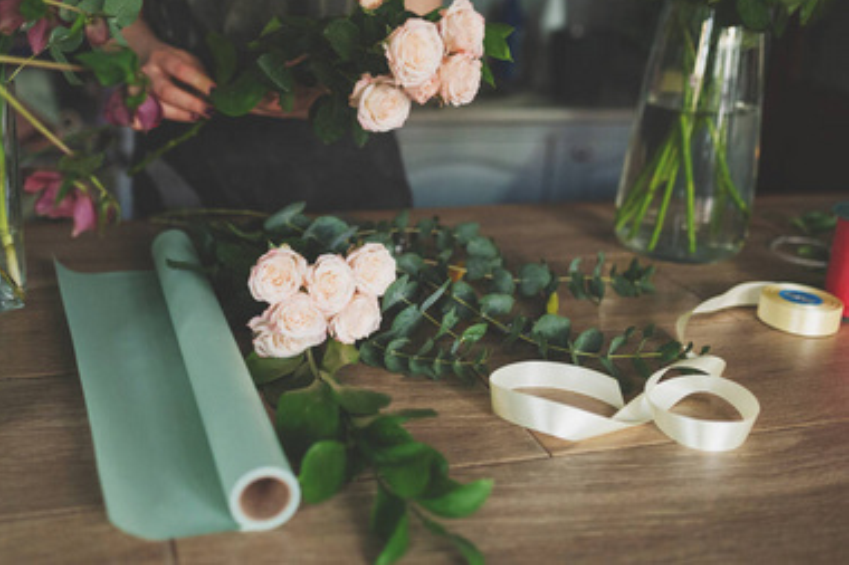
point column 251, row 186/the rolled paper at pixel column 173, row 403 farther from lens - point column 251, row 186
the cream satin ribbon at pixel column 660, row 389 depth (from camera) - 1.14 m
estimated depth of point column 441, row 385 - 1.17 m
spatial distance the rolled paper at pixel column 173, row 403 to the clear glass vase at pixel column 693, row 139 - 0.69 m
straight-line distance the cream satin ribbon at pixel column 660, row 389 to the bouquet of pink roses at pixel column 363, row 63 - 0.40 m
